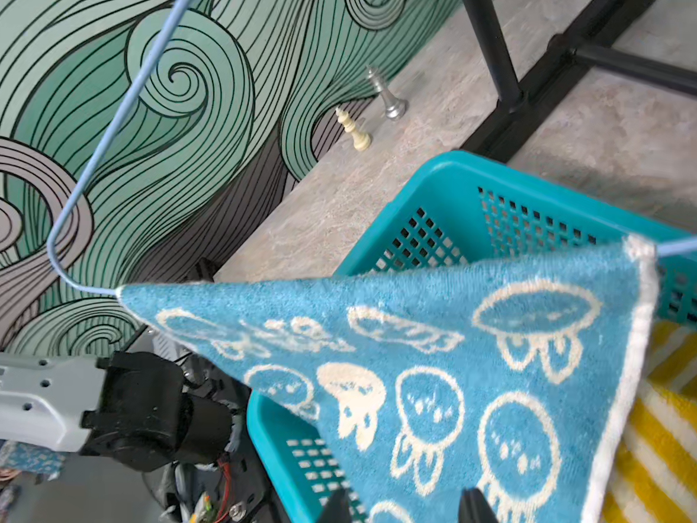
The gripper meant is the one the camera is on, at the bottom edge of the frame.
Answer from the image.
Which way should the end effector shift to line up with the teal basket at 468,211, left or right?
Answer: To reach the teal basket at 468,211, the hand has to go right.
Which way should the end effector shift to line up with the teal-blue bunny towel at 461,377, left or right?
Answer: To reach the teal-blue bunny towel at 461,377, the hand has to go right.
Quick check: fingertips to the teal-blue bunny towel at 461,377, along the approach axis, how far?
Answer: The gripper's remaining advance to be level with the teal-blue bunny towel at 461,377 is 10.4 cm.
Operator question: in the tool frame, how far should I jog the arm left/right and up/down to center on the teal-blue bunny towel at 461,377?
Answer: To line the gripper up with the teal-blue bunny towel at 461,377 in its own frame, it should move 3.1 cm right and 4.6 cm down.
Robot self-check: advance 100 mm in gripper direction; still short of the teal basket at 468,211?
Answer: yes
